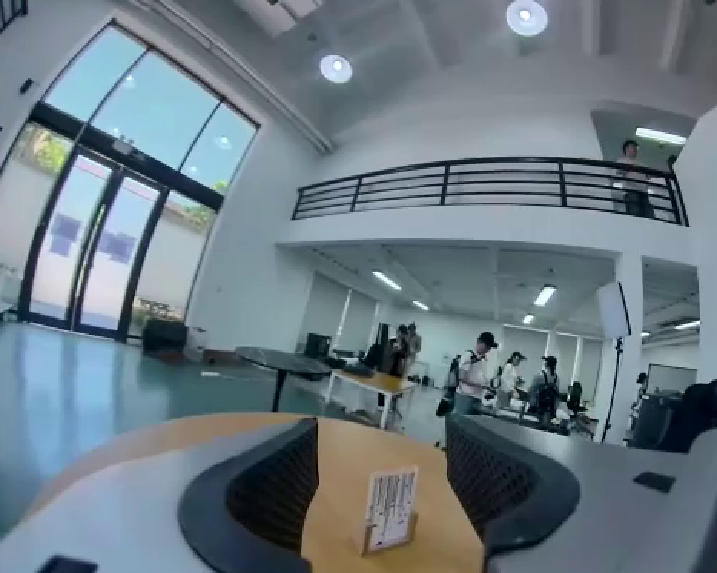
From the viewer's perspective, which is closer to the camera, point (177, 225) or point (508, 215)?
point (508, 215)

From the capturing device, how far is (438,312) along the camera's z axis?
5.957 metres

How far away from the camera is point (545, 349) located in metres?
4.401

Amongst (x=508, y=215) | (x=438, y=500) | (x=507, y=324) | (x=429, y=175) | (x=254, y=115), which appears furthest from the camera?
(x=507, y=324)

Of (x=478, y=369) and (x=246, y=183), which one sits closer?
(x=478, y=369)

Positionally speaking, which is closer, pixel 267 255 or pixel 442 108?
pixel 442 108

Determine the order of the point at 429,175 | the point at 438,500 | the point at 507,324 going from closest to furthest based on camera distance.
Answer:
the point at 438,500, the point at 429,175, the point at 507,324

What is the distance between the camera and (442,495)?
1.296 ft

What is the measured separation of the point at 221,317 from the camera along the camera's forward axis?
3.686 m

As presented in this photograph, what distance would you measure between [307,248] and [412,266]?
88.20 inches

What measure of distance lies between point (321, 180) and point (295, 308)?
265.9 cm

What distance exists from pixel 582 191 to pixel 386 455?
10.467 ft

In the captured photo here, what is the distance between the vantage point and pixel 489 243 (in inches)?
89.62

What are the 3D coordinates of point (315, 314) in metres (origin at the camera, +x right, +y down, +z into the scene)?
(-1.002, 0.634, 5.349)

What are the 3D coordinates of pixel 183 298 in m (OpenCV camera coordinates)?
(-2.838, 0.140, 3.350)

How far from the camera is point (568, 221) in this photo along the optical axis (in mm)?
1775

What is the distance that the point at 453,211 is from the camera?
8.254 feet

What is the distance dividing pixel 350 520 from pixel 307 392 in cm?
346.8

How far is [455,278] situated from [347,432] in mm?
4033

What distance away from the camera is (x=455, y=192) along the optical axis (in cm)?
274.4

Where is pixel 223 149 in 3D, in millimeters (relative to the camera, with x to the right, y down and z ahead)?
(-2378, -2423, 3587)

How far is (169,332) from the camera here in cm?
280.9

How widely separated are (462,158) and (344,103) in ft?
10.291
